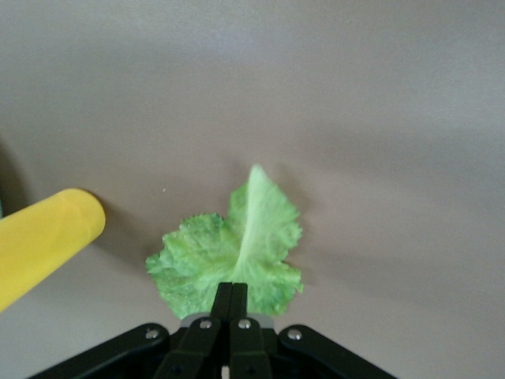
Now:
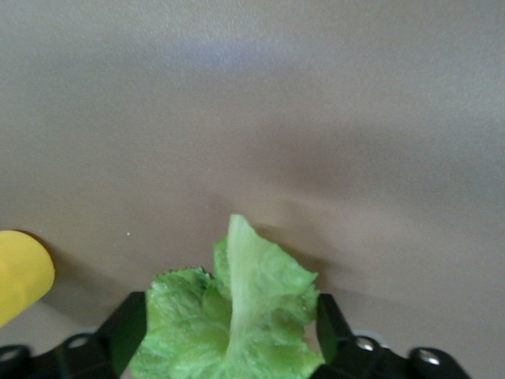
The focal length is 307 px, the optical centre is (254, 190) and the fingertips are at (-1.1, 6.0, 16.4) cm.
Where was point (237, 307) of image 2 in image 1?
[248, 227]
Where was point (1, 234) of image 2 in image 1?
[69, 190]
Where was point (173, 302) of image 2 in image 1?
[195, 238]
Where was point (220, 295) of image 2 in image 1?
[231, 229]
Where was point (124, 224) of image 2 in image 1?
[161, 183]
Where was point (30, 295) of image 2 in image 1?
[93, 233]
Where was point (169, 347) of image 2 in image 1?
[194, 266]
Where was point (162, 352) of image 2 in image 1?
[189, 271]
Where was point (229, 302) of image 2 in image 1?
[238, 232]
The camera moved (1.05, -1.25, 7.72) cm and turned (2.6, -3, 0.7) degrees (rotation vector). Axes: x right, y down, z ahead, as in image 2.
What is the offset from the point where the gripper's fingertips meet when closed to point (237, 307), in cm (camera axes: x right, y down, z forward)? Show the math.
In image 1: (248, 227)
Lens distortion: small
Without the rotation = (248, 227) rotated by (-2.6, 3, -0.7) degrees = (265, 241)
Disparity in y = 241 - 307 = -66 px
Pixels from centre = 241 - 190 = 51 px
Depth = (focal length * move down - pixels from centre * move ahead) / disparity = (307 * (-1.25) - 51 * 7.72) / (-66) = (-383.75 - 393.72) / (-66) = -777.47 / (-66) = 11.8 cm
Right of the camera = (x - centre x) * depth / focal length = (237 - 254) * 11.8 / 307 = -0.7 cm
Down from the camera = (y - centre y) * depth / focal length = (307 - 190) * 11.8 / 307 = 4.5 cm
From the fingertips = (right, down, depth) - fingertips = (-0.7, 4.5, 11.8) - (-1.1, 6.0, 16.4) = (0.4, -1.5, -4.6) cm
Is that point where the fingertips would close? no
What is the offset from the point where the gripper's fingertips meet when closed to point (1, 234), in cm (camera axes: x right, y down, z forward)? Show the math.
In image 1: (69, 190)
Lens distortion: small
Without the rotation = (69, 190) rotated by (-2.6, 3, -0.7) degrees = (90, 206)
Disparity in x = 90 - 1 = 89 px
Pixels from centre = 90 - 254 = -164 px
Depth = (focal length * move right - pixels from centre * move ahead) / disparity = (307 * 1.05 - (-164) * 7.72) / 89 = (322.35 - (-1266.08)) / 89 = 1588.43 / 89 = 17.8 cm
Right of the camera ~ -14.9 cm
Down from the camera ~ 2.6 cm
From the fingertips = (right, down, depth) - fingertips = (-14.9, 2.6, 17.8) - (-1.1, 6.0, 16.4) = (-13.8, -3.4, 1.4) cm
Is that point where the fingertips would close? no
